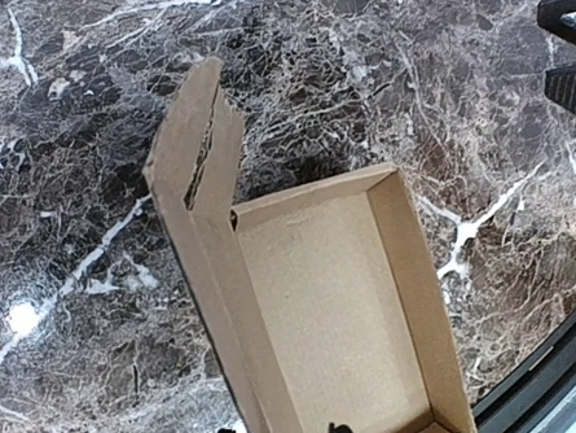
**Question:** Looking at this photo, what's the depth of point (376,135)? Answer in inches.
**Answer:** About 11.4 in

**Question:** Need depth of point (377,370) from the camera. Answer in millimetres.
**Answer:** About 268 mm

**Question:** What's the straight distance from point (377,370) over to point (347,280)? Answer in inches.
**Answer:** About 2.4 in

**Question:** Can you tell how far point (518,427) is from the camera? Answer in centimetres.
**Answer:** About 28.5 cm

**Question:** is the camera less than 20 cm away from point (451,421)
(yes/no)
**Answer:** No

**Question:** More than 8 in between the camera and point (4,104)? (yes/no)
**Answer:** Yes

